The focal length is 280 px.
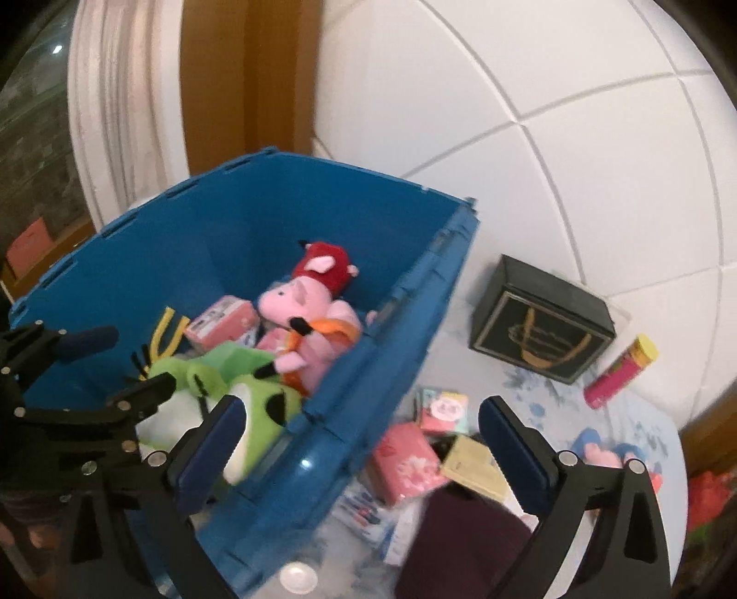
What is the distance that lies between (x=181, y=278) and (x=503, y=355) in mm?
629

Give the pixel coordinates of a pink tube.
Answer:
[622, 369]

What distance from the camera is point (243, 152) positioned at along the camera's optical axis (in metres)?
0.547

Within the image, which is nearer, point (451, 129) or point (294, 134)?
point (451, 129)

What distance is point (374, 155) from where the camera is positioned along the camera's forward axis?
1.872 ft

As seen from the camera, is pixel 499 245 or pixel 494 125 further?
pixel 499 245

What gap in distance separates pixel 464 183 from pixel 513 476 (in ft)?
1.872

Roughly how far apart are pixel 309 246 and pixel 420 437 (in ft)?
1.310

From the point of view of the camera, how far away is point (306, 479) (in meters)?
0.129

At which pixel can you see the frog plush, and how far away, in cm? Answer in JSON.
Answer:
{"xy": [258, 406], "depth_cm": 25.8}

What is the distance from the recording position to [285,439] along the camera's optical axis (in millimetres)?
128

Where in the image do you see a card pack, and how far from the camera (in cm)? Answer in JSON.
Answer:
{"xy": [442, 410], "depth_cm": 42.0}

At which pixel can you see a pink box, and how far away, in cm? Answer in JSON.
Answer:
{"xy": [406, 466], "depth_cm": 33.3}

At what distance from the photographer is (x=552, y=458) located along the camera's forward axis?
62mm

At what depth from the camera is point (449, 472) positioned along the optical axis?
317 millimetres

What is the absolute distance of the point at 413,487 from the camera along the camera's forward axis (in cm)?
30.9

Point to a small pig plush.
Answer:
(604, 456)

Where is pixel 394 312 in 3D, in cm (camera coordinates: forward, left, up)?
(19.7, -2.2, 0.2)

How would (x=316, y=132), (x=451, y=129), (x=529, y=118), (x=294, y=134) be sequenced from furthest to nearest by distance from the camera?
(x=316, y=132) → (x=294, y=134) → (x=451, y=129) → (x=529, y=118)

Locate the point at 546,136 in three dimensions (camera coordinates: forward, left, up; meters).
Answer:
(0.364, -0.339, 0.327)

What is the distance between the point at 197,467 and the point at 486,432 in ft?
0.339

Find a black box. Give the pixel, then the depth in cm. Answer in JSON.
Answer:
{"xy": [544, 323], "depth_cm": 44.4}

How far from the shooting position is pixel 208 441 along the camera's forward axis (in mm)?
73
